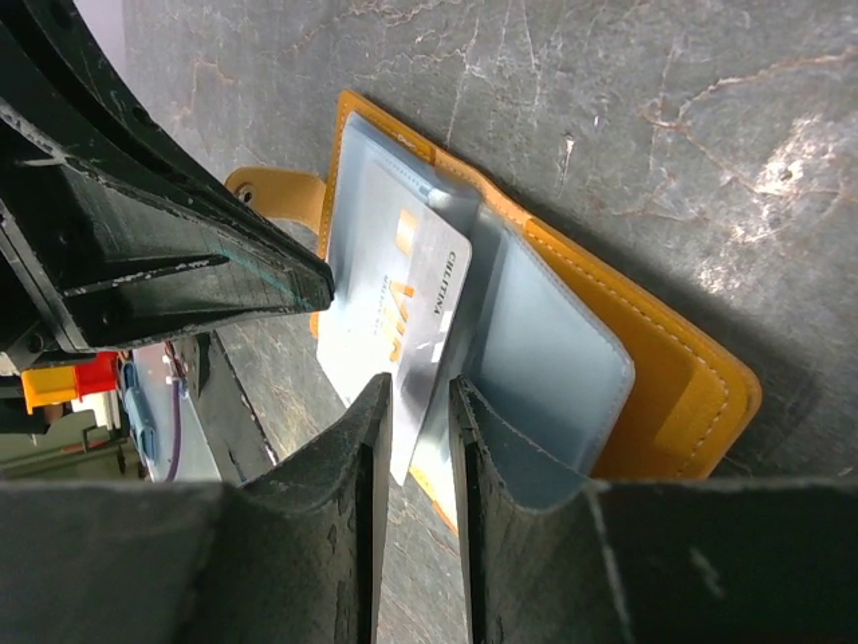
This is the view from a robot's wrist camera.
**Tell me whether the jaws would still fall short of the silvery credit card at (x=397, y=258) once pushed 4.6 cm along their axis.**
nope

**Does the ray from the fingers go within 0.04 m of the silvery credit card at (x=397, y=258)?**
yep

